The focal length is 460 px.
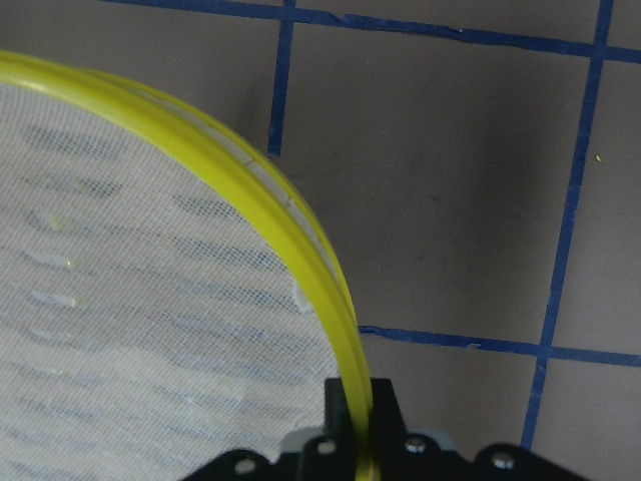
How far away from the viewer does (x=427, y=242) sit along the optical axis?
0.369m

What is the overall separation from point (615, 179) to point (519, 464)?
1.088 feet

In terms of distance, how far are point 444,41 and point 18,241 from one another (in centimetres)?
30.7

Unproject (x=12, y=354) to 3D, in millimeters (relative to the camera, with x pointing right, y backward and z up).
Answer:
(-129, -189, -48)

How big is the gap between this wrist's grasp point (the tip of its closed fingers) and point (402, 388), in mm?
242

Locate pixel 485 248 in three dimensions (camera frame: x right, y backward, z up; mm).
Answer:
(127, -370, -8)

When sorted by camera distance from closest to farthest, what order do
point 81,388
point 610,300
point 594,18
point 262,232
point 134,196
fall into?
1. point 262,232
2. point 134,196
3. point 81,388
4. point 594,18
5. point 610,300

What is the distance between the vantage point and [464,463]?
0.110 m

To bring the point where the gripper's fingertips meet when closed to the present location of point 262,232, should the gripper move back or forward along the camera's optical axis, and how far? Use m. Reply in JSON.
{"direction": "back", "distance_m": 0.043}

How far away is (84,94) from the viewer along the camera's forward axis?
11.2cm

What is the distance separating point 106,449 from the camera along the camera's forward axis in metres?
0.199

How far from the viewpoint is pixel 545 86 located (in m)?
0.352

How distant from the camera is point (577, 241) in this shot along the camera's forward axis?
36.9 centimetres

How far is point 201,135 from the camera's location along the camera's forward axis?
11.5 centimetres

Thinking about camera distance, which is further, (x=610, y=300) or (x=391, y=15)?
(x=610, y=300)

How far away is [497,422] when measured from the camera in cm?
39.1

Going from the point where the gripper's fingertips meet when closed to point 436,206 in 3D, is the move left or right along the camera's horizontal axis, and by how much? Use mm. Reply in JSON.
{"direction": "right", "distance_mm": 76}

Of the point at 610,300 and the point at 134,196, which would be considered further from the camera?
the point at 610,300

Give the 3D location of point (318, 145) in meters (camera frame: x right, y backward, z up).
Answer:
(-0.006, -0.359, 0.071)

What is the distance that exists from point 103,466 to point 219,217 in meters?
0.130

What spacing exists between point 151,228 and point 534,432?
0.370 metres

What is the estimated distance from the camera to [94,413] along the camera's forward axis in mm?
196

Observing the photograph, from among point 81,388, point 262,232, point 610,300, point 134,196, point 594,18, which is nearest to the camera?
point 262,232

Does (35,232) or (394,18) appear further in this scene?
(394,18)

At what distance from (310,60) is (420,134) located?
10.0 cm

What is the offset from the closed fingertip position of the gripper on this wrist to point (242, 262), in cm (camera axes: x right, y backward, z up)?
(-4.0, -0.5, 5.1)

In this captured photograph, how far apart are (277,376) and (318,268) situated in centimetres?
7.4
